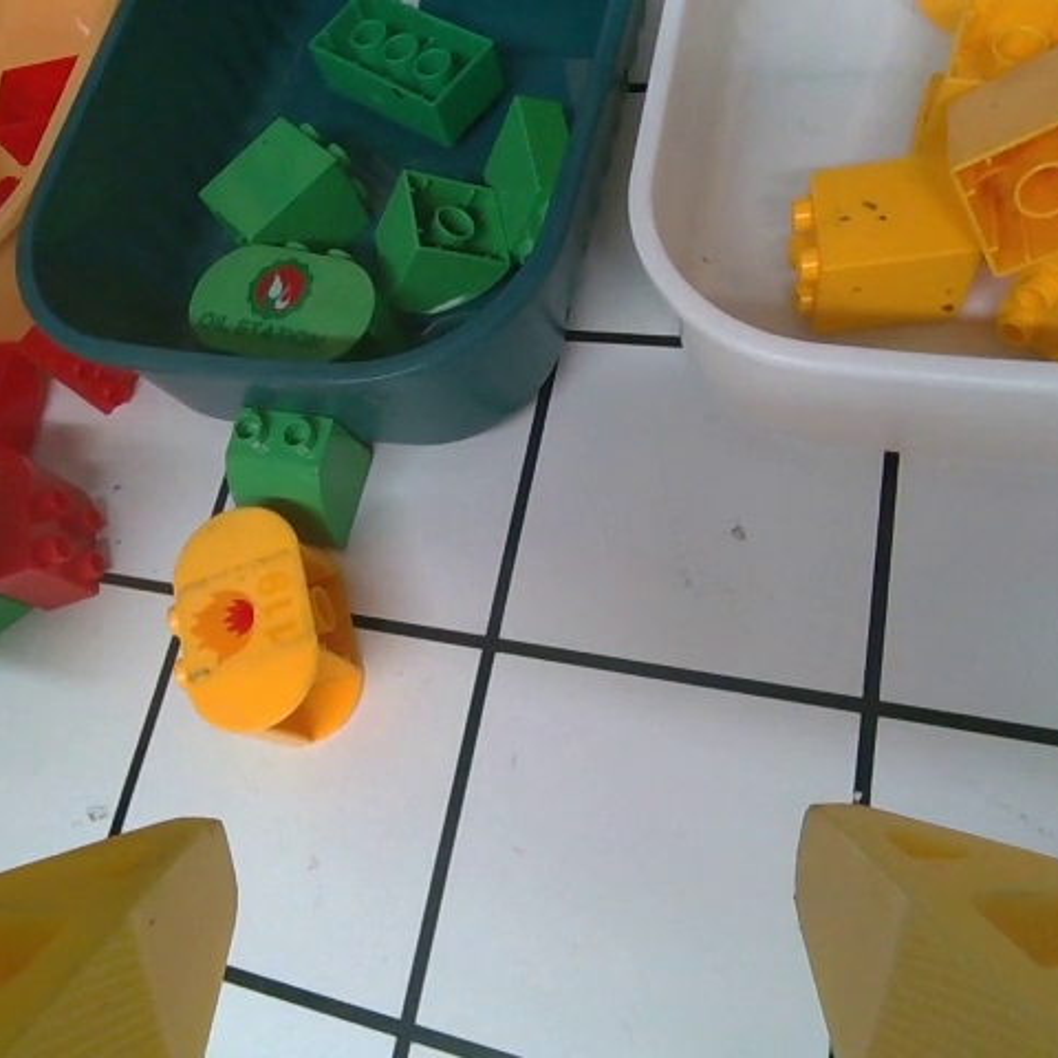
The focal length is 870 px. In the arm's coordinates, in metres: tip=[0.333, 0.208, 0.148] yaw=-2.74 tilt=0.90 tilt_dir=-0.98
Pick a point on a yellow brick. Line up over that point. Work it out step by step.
Yellow brick: pixel (261, 622)
Spot straight below the gripper: (639, 891)
Offset right in the image ≈ -0.090 m
Offset up in the image ≈ 0.067 m
Image right, in the arm's axes = (cos(yaw), sin(yaw)) = (cos(-2.74), sin(-2.74)) = (-0.920, -0.391)
Image up, in the arm's axes = (-sin(yaw), cos(yaw)) = (0.391, -0.920)
Move = offset right × image right + offset up × image up = -0.090 × (-0.920, -0.391) + 0.067 × (0.391, -0.920) = (0.109, -0.026) m
Goal = tip + move = (0.333, 0.208) + (0.109, -0.026) = (0.442, 0.182) m
Length of the move = √(0.109² + (-0.026)²) = 0.112 m
Lined up before the move (within 0.02 m)? 0.112 ≥ 0.02, so no
